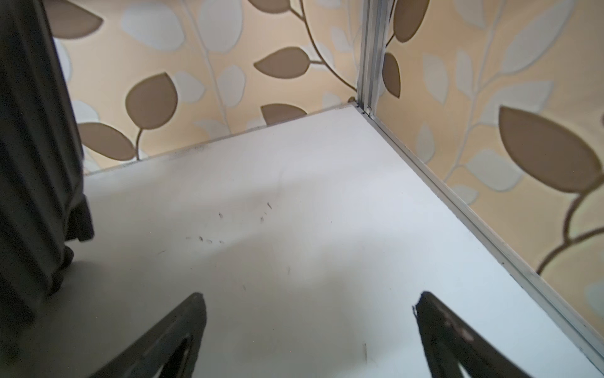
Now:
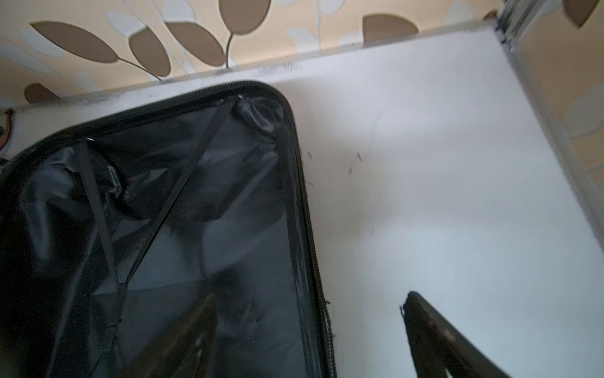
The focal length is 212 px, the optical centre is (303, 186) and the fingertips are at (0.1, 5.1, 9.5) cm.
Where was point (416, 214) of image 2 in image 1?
[327, 241]
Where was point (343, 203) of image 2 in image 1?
[257, 250]
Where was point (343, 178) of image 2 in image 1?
[255, 228]
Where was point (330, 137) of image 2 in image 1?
[241, 195]
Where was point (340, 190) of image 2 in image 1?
[254, 239]
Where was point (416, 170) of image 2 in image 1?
[320, 204]
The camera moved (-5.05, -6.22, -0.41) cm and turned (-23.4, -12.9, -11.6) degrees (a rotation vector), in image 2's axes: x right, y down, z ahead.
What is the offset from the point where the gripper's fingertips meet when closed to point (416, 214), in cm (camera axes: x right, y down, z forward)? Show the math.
In image 1: (327, 241)
Lens distortion: small
With the camera's turn undone = (327, 241) rotated by (23.4, 12.9, 11.6) degrees = (373, 163)
Disparity in y = 163 - 214 = -51 px
Pixels from centre = 163 - 186 = -23 px
Depth = (focal length × move down - pixels from centre × move ahead) / disparity = (212 × (-6.22) - (-23) × (-0.41)) / (-51) = (-1318.64 - 9.43) / (-51) = -1328.07 / (-51) = 26.0 cm
Right of the camera = (x - centre x) × depth / focal length = (416 - 303) × 26.0 / 212 = 13.9 cm
Down from the camera = (y - centre y) × depth / focal length = (214 - 186) × 26.0 / 212 = 3.4 cm
Offset = (right, down, depth) - fingertips = (13.9, 3.4, 26.0) - (0.1, 5.1, 9.5) = (13.8, -1.7, 16.5) cm
Between the fingers? no
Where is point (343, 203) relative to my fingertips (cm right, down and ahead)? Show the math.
In image 1: (257, 250)
Lens distortion: small
With the camera's turn undone = (257, 250) rotated by (23.4, 12.9, 11.6) degrees = (304, 156)
Disparity in y = 156 - 203 = -47 px
Pixels from centre = 156 - 186 = -30 px
Depth = (focal length × move down - pixels from centre × move ahead) / disparity = (212 × (-6.22) - (-30) × (-0.41)) / (-47) = (-1318.64 - 12.3) / (-47) = -1330.94 / (-47) = 28.3 cm
Right of the camera ≈ 5.3 cm
Down from the camera ≈ 2.1 cm
Offset = (right, down, depth) - fingertips = (5.3, 2.1, 28.3) - (0.1, 5.1, 9.5) = (5.2, -3.0, 18.8) cm
Between the fingers? no
